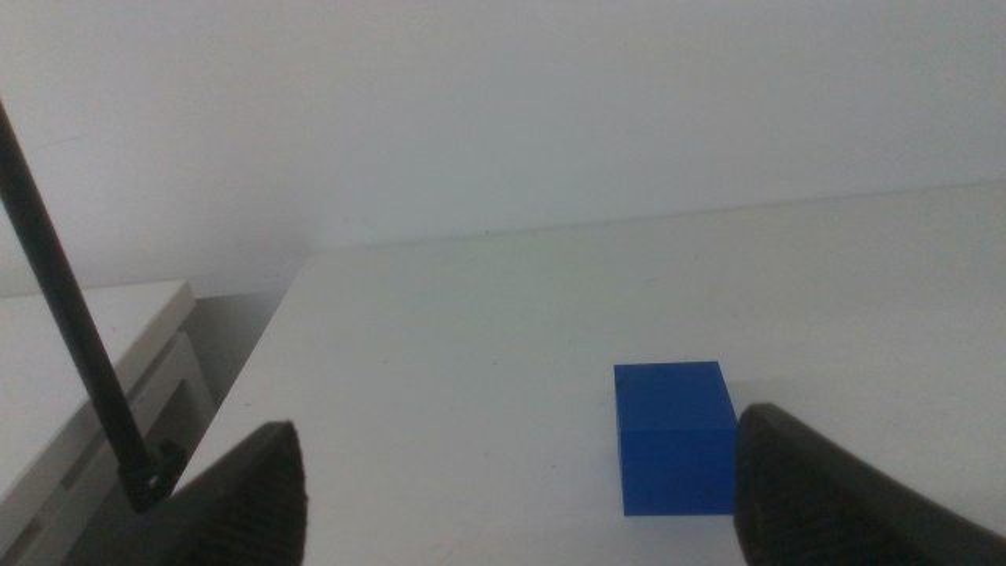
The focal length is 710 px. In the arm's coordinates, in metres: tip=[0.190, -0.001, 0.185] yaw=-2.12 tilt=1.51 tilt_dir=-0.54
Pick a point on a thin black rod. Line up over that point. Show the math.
Thin black rod: pixel (71, 315)
Spot straight below the gripper: below the image
Offset right in the image ≈ -0.271 m
Offset up in the image ≈ 0.282 m
Image right, in the arm's axes = (cos(yaw), sin(yaw)) = (cos(-2.12), sin(-2.12)) = (-0.522, -0.853)
Image up, in the arm's axes = (-sin(yaw), cos(yaw)) = (0.853, -0.522)
Move = offset right * image right + offset up * image up = -0.271 * (-0.522, -0.853) + 0.282 * (0.853, -0.522) = (0.382, 0.084) m
Target = tip + move = (0.190, -0.001) + (0.382, 0.084) = (0.572, 0.083) m
Length of the move = sqrt(0.382^2 + 0.084^2) = 0.391 m
Lined up to begin with (within 0.02 m)? 0.391 >= 0.02, so no
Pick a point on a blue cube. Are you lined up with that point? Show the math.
Blue cube: pixel (676, 437)
Spot straight below the gripper: below the image
Offset right in the image ≈ 0.056 m
Offset up in the image ≈ 0.152 m
Image right, in the arm's axes = (cos(yaw), sin(yaw)) = (cos(-2.12), sin(-2.12)) = (-0.522, -0.853)
Image up, in the arm's axes = (-sin(yaw), cos(yaw)) = (0.853, -0.522)
Move = offset right * image right + offset up * image up = 0.056 * (-0.522, -0.853) + 0.152 * (0.853, -0.522) = (0.100, -0.127) m
Target = tip + move = (0.190, -0.001) + (0.100, -0.127) = (0.290, -0.128) m
Length of the move = sqrt(0.100^2 + (-0.127)^2) = 0.162 m
Lined up (within 0.02 m)? 0.162 >= 0.02, so no
